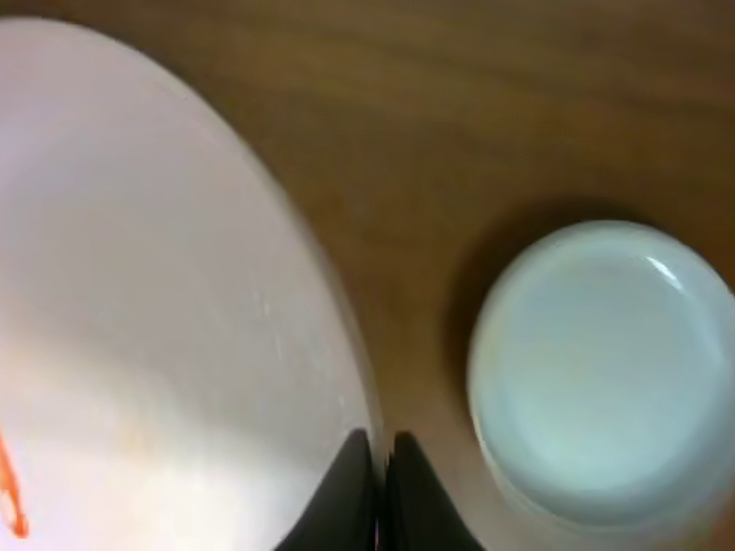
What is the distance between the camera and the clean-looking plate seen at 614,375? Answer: 31.0 cm.
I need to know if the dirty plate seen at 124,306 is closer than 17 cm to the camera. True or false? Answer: True.
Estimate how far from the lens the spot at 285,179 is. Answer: 30.8 cm.
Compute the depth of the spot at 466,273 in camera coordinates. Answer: 31.3 cm.
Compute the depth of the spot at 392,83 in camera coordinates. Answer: 32.1 cm.
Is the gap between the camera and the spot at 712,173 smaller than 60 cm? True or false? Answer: True.
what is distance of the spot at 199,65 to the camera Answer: 31.1 cm.
